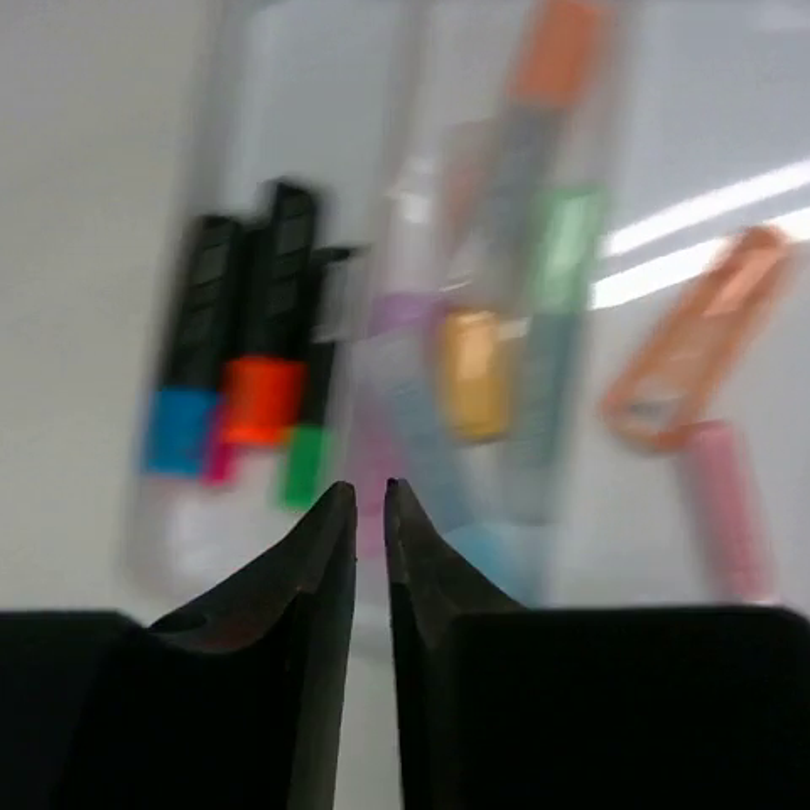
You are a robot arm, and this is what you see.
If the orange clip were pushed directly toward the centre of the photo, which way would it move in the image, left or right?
left
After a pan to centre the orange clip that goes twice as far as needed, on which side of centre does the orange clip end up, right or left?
left
